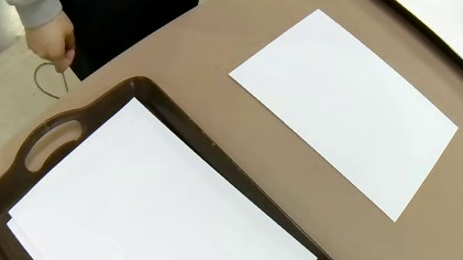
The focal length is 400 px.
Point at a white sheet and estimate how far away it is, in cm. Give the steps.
Position in the image: (323, 83)
Endpoints: (275, 39), (426, 174)
Size in pixels = √((426 − 275)² + (174 − 39)²) = 203 px
Physical size ≈ 29.4 cm
Depth = focal length × physical size / size in pixels = 400 × 29.4 / 203 = 57.9 cm
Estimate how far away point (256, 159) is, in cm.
48.7
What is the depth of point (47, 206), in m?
0.400
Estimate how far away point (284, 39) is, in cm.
56.6
